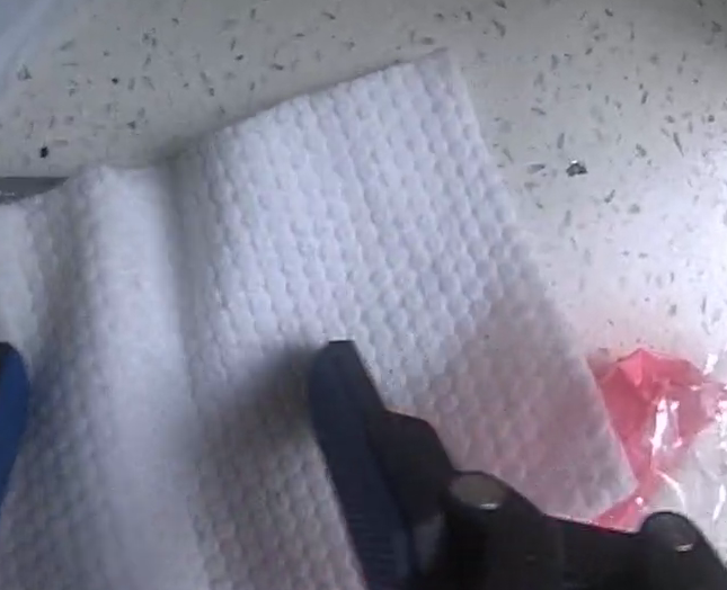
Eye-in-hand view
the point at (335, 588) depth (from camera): 4.6 inches
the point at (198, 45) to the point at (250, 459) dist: 3.1 inches
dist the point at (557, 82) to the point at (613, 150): 0.7 inches
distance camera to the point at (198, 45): 4.8 inches
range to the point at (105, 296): 4.4 inches
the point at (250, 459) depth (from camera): 4.6 inches
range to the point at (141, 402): 4.4 inches
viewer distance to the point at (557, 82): 5.0 inches
